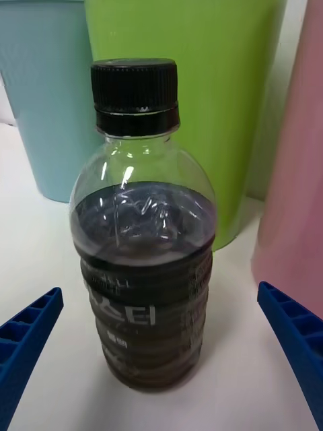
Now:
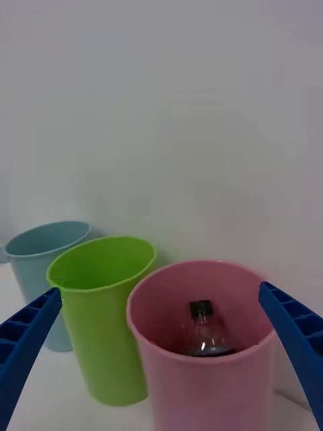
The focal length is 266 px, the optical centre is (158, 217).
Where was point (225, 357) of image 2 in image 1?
out of view
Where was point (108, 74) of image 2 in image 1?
out of view
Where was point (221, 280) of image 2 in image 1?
out of view
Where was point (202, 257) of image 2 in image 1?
out of view
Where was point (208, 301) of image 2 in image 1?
out of view
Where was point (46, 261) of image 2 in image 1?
[57, 13]
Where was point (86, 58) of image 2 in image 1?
out of view
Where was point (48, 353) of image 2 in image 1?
[51, 205]
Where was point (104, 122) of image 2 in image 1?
out of view
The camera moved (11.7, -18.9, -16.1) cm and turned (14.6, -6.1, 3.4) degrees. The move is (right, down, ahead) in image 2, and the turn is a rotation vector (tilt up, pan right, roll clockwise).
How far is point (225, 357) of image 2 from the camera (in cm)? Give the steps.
Same point in image 1: out of view, so can't triangulate
Depth by eye ≈ 21.3 cm
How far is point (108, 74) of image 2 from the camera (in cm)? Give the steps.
Same point in image 1: out of view, so can't triangulate
Depth by eye ≈ 41.0 cm
